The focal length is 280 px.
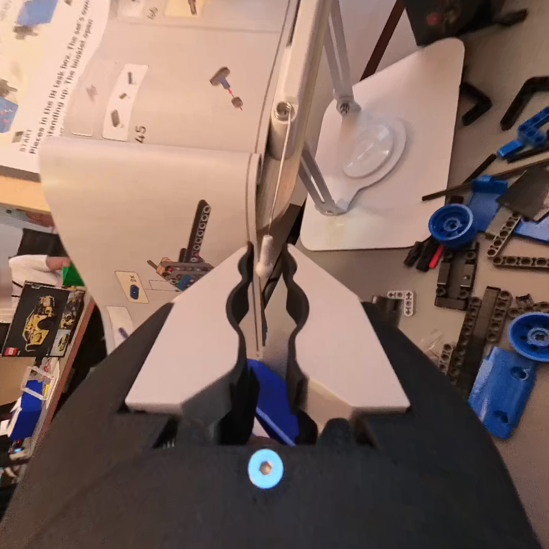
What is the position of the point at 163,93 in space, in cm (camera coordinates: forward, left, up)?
(16.7, 6.8, 10.9)

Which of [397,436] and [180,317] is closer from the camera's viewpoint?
[397,436]

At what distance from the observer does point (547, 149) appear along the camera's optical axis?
0.704 feet

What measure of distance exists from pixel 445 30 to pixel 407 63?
1.69 inches

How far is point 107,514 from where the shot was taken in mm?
43

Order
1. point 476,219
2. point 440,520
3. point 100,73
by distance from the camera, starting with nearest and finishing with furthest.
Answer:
point 440,520
point 100,73
point 476,219

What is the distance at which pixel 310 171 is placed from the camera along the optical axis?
9.65 inches

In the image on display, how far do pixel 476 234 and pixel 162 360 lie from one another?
25.3cm

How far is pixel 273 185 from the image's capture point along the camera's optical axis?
170mm

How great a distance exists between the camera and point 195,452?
0.051 meters

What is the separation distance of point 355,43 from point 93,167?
0.422 m

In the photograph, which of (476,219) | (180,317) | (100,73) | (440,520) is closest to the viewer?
(440,520)

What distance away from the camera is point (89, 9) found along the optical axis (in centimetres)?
18.4

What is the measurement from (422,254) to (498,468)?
0.742 feet

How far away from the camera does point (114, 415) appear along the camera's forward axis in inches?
2.37

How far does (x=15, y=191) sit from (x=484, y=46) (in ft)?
1.338

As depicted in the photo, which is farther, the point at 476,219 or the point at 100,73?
the point at 476,219

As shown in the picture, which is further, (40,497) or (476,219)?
(476,219)

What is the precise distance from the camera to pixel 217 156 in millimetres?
151

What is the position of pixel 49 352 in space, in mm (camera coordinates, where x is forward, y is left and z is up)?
(1454, 1216, -424)

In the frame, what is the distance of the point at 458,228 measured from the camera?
226mm

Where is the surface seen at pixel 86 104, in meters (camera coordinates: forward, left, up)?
(0.169, 0.117, 0.105)

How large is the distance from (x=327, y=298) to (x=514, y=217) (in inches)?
8.07
